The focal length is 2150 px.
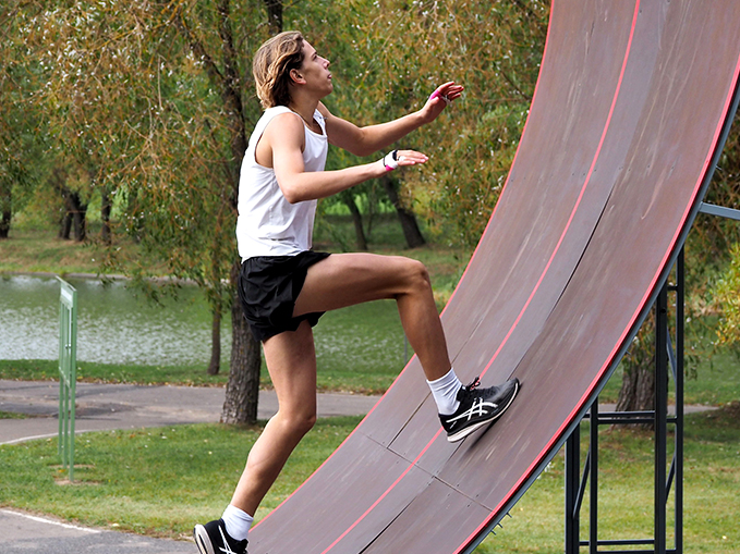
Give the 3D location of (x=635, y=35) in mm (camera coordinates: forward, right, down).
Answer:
(10623, 1311, -1193)

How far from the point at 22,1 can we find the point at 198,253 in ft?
13.8

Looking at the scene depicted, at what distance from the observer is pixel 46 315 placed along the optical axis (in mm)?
70116

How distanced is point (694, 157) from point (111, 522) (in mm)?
13260

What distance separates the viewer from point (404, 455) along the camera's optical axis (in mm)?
10670

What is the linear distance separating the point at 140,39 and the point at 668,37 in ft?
46.9

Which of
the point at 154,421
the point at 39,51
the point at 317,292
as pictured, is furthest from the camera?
the point at 154,421

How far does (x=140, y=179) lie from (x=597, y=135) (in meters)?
13.7

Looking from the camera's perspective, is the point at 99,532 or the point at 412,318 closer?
the point at 412,318

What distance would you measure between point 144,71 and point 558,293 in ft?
50.4

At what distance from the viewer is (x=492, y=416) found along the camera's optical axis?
9.04 m

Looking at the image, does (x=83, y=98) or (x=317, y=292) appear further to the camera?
(x=83, y=98)

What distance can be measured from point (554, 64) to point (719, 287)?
9.33 meters

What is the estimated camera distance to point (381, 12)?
24.8 meters

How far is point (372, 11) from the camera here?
25.2 metres

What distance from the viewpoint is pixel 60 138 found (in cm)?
2606

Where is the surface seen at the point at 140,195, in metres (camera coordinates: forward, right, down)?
(25.57, -2.73, -0.97)

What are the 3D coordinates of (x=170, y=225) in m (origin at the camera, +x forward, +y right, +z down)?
(25.87, -2.39, -0.61)

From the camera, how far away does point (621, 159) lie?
10.1 metres

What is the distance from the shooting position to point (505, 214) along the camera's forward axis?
12695 millimetres

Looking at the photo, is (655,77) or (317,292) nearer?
(317,292)

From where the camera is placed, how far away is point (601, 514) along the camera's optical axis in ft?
72.8

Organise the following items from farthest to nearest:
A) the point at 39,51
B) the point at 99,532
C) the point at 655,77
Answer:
1. the point at 39,51
2. the point at 99,532
3. the point at 655,77
